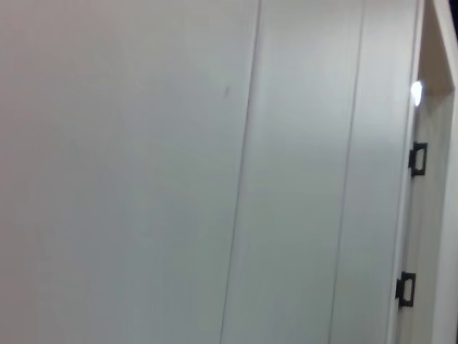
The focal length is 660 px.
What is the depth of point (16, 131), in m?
0.41
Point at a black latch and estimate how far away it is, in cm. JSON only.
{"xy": [408, 277], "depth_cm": 252.5}
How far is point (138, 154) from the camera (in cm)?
52.0
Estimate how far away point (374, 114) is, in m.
1.13
